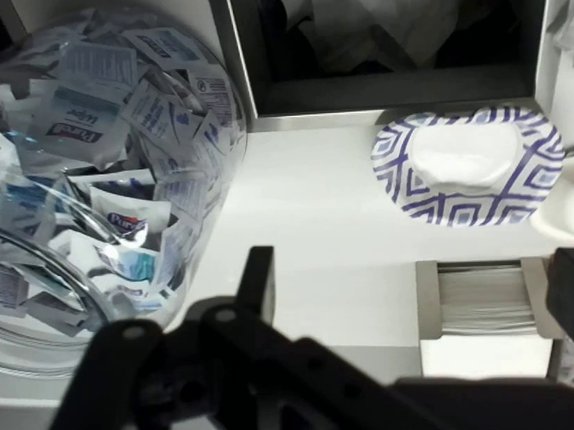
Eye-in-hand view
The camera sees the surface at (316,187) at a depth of 0.543m.
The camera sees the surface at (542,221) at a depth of 0.525m.
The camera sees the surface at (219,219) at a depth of 0.598m.
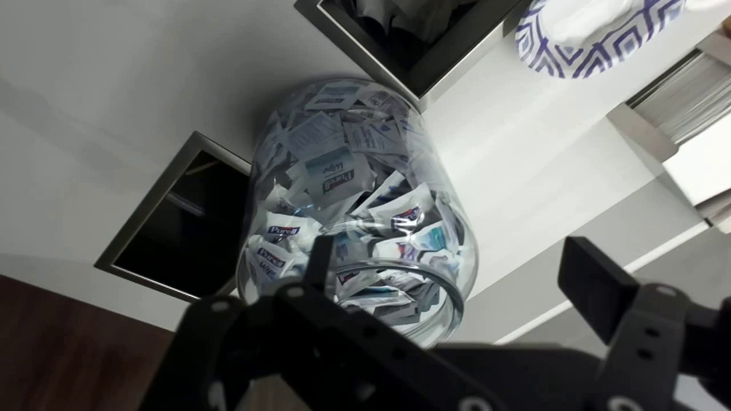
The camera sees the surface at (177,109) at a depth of 0.463m.
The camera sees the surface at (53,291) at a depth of 0.624m.
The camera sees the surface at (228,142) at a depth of 0.497m.
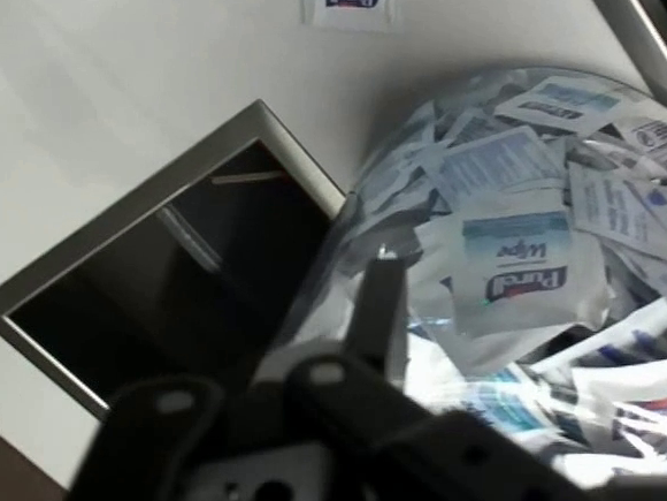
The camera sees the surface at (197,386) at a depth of 0.116m.
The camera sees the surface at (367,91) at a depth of 0.455m.
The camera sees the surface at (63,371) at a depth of 0.648m.
